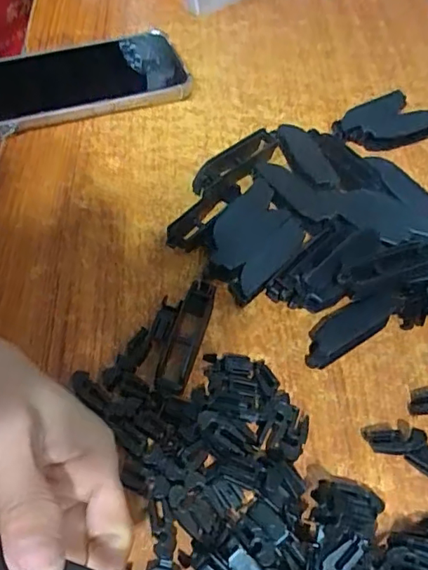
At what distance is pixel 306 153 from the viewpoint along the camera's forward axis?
38.2 cm

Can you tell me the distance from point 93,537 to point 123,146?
0.293 meters

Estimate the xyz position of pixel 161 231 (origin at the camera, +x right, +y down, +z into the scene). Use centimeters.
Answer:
(-3.6, -3.5, 34.7)

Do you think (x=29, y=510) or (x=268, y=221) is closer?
(x=29, y=510)

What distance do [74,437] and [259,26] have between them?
0.440 meters

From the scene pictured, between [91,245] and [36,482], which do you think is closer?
[36,482]

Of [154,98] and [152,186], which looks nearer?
[152,186]

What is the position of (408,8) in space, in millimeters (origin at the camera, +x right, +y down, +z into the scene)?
(190, -269, 544)

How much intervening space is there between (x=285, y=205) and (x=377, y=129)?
0.112 metres

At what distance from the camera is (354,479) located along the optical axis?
26.0cm

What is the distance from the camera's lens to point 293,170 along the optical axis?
1.222 feet

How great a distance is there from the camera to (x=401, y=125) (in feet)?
1.360

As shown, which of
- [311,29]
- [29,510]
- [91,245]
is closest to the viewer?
[29,510]

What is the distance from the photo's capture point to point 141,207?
0.360 meters

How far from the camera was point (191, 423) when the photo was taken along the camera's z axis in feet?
0.853

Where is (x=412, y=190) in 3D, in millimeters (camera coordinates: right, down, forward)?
(137, -64, 369)

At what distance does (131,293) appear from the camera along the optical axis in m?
0.317

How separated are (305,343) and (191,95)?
0.239 metres

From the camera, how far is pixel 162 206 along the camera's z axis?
362 millimetres

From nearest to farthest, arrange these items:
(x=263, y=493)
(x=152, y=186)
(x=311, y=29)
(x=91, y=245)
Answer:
(x=263, y=493)
(x=91, y=245)
(x=152, y=186)
(x=311, y=29)

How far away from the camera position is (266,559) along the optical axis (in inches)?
8.59

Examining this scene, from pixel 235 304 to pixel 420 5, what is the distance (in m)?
0.412

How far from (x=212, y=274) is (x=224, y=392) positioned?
83 millimetres
